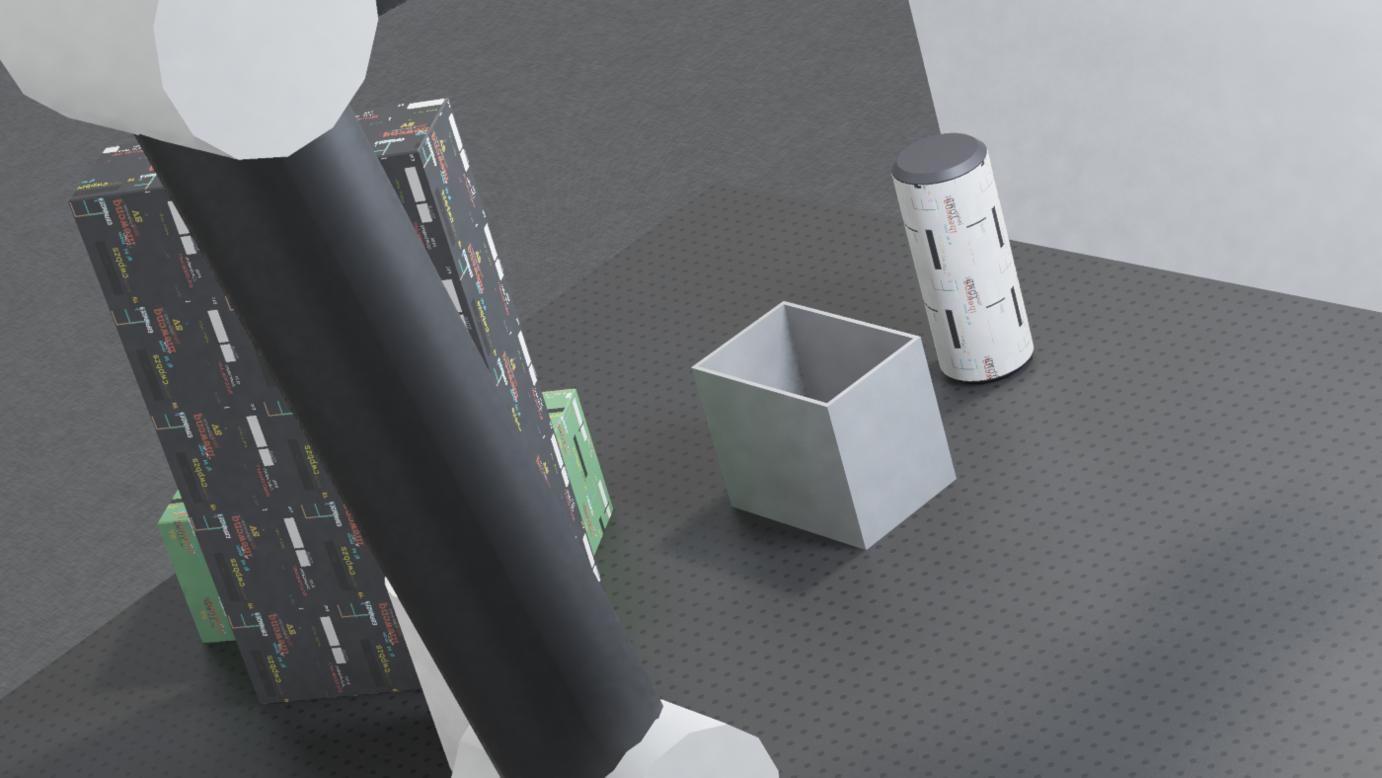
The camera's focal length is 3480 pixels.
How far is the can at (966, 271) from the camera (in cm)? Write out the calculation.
Real span ≈ 14.1 cm
Edge pixels: (932, 135), (994, 381)
Span in the image = √((994 − 932)² + (381 − 135)²) = 254 px
Depth = focal length × real span ÷ span in the image = 3480 × 14.1 ÷ 254 = 193.2 cm
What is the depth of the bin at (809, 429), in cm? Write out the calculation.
Real span ≈ 12.4 cm
Edge pixels: (718, 456), (934, 393)
Span in the image = √((934 − 718)² + (456 − 393)²) = 225 px
Depth = focal length × real span ÷ span in the image = 3480 × 12.4 ÷ 225 = 191.8 cm
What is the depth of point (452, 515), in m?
1.342
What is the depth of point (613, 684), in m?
1.414
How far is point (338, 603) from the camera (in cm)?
178.3
